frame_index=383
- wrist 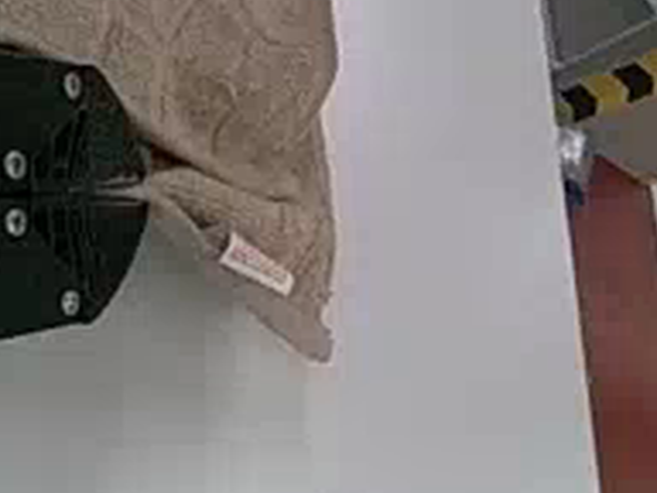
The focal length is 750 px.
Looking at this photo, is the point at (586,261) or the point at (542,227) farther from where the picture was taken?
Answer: point at (586,261)
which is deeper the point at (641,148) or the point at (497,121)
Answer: point at (641,148)
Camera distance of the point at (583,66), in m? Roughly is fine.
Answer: 2.3
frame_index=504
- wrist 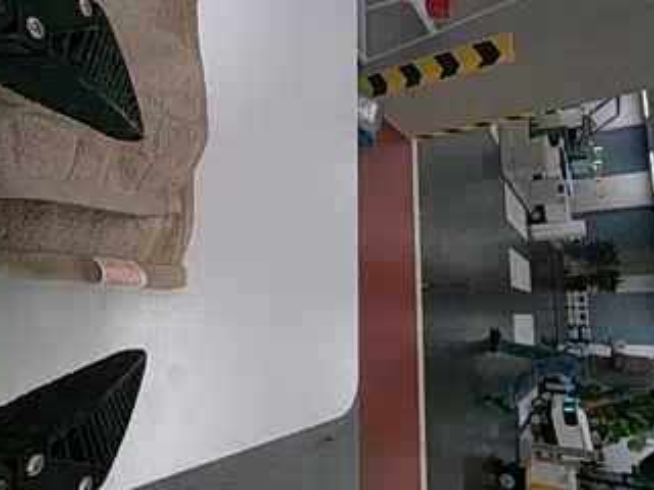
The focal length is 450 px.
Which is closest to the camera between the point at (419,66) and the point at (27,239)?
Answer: point at (27,239)
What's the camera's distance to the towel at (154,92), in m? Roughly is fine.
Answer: 0.3
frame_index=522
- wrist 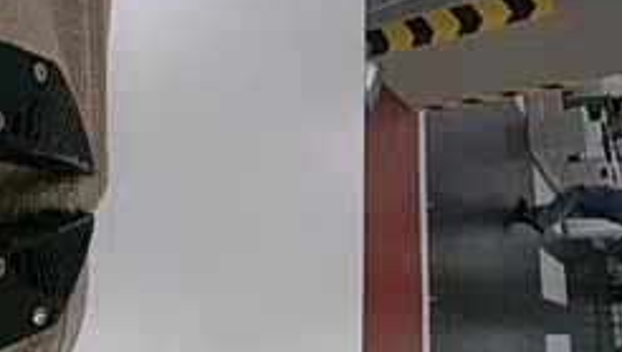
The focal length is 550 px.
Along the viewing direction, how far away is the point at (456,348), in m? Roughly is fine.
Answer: 3.4
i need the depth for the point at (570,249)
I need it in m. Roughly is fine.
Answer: 8.5
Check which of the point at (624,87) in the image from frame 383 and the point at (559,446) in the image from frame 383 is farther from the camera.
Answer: point at (624,87) in the image from frame 383
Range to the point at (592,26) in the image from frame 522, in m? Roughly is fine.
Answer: 2.2
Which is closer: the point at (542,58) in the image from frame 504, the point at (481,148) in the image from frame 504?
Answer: point at (542,58) in the image from frame 504
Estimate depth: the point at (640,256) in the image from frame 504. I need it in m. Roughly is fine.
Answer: 13.0
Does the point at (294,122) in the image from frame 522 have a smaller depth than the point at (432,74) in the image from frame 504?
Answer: yes
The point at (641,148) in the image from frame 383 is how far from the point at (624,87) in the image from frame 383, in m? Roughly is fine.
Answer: 0.4
